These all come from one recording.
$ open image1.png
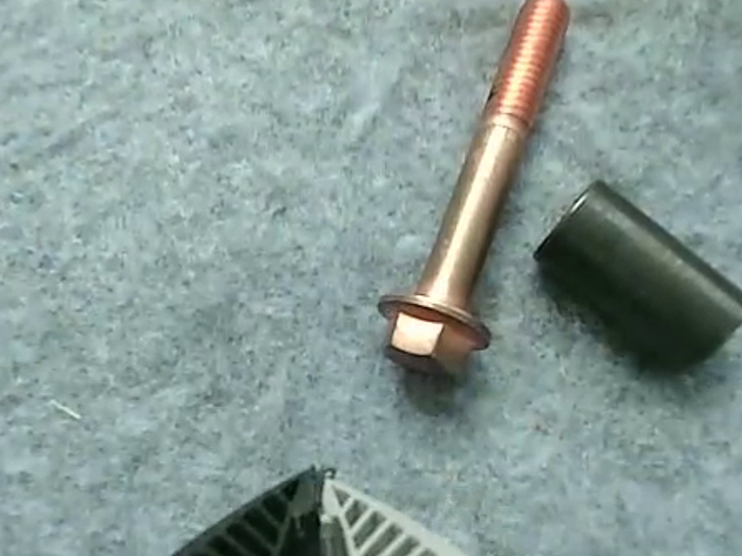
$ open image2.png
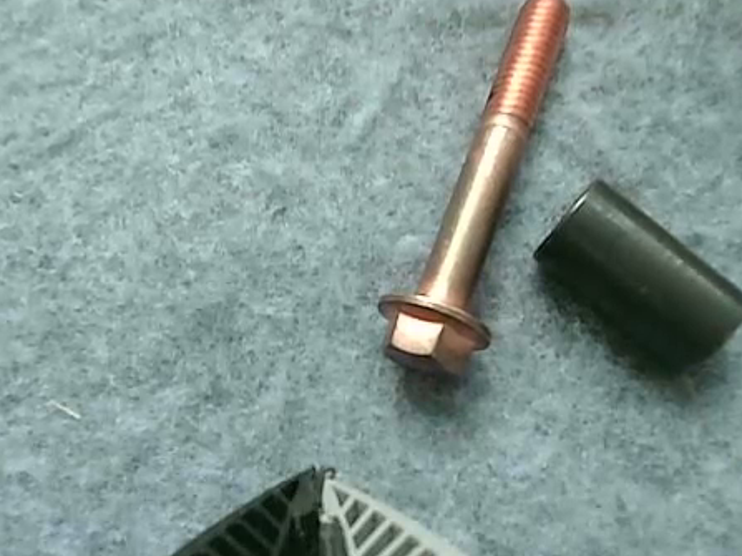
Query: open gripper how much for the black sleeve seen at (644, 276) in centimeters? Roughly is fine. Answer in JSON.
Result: {"estimate_cm": 2}
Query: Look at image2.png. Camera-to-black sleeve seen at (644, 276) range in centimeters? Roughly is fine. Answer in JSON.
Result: {"estimate_cm": 13}
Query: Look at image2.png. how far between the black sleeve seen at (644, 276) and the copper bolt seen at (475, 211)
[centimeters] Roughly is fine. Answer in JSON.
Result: {"estimate_cm": 3}
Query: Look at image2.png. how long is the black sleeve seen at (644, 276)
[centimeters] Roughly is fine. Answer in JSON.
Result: {"estimate_cm": 3}
